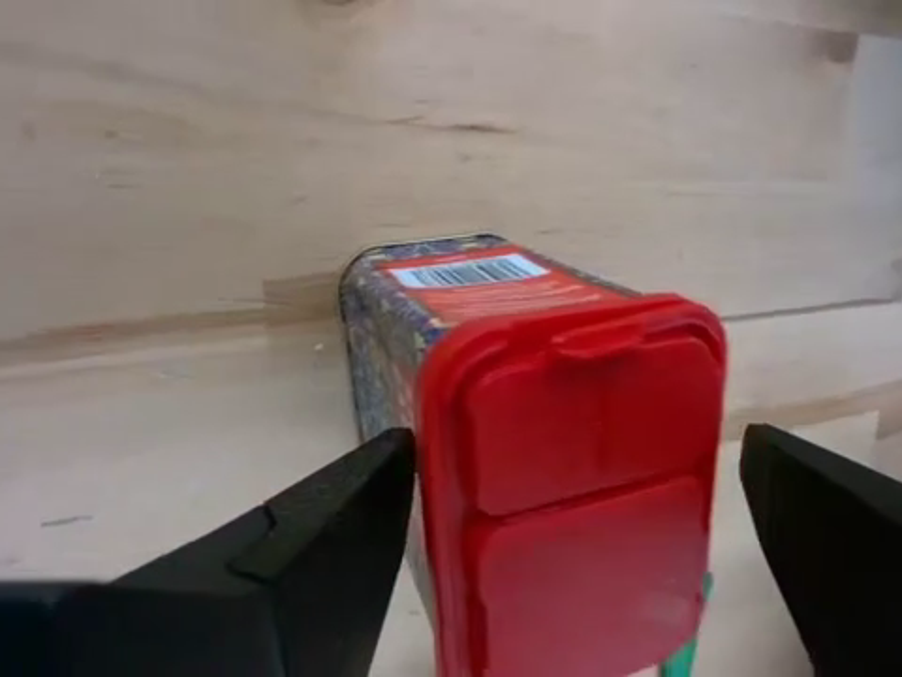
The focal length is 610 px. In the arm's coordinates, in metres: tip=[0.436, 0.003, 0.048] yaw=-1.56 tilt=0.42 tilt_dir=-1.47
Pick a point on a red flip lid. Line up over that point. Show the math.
Red flip lid: at (557, 452)
Where the gripper would land: (580, 450)
Error right in the image ≈ -0.016 m
Error up in the image ≈ 0.013 m
Image right, in the arm's axes = (cos(yaw), sin(yaw)) = (cos(-1.56), sin(-1.56)) = (0.011, -1.000)
Image up, in the arm's axes = (-sin(yaw), cos(yaw)) = (1.000, 0.011)
Move = error right · image right + error up · image up = -0.016 · (0.011, -1.000) + 0.013 · (1.000, 0.011) = (0.013, 0.016) m
New position = tip + move = (0.436, 0.003) + (0.013, 0.016) = (0.449, 0.019) m
Length of the move = √(0.013² + 0.016²) = 0.021 m
Lined up to begin with (within 0.02 m)? 0.021 ≥ 0.02, so no
